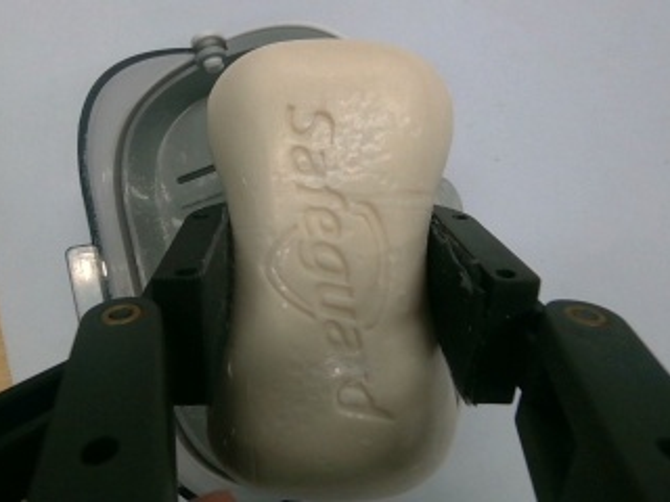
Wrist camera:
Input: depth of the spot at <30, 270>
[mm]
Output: 154 mm.
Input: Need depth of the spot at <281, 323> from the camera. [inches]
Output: 3.0 in.
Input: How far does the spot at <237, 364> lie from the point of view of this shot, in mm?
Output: 77 mm.
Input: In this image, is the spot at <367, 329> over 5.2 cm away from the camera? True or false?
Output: True.
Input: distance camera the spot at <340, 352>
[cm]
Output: 7.5 cm.
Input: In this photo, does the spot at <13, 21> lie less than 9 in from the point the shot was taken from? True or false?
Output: True.
